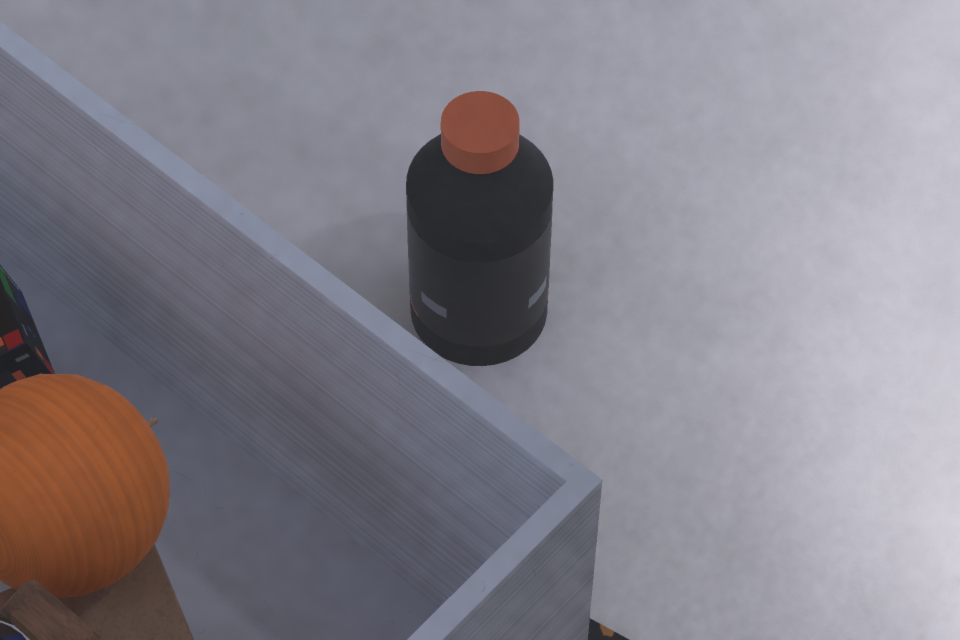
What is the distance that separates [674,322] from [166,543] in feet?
0.762

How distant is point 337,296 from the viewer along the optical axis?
827mm

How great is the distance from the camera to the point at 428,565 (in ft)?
3.035

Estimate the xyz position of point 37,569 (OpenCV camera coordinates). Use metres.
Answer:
(-0.148, 0.083, 0.817)

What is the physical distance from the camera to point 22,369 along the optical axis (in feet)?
3.052

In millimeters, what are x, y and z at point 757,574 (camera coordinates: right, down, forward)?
(109, 100, 962)

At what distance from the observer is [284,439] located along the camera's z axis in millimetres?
946

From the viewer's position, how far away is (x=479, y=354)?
1.008 metres

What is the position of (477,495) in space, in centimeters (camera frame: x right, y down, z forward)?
(-0.1, 6.1, 84.7)

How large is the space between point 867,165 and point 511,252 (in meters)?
0.204

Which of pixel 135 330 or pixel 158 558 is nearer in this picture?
pixel 158 558

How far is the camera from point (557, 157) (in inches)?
42.37

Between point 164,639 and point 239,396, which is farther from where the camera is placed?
point 239,396

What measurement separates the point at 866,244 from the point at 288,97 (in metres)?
0.264

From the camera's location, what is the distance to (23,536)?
31.89 inches

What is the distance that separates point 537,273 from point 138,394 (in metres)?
0.172

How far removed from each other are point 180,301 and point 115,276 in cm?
4.5

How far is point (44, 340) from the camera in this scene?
101.6 centimetres

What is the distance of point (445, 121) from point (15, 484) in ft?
0.738

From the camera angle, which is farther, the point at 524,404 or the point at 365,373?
the point at 524,404

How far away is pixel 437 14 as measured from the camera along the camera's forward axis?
3.679 feet
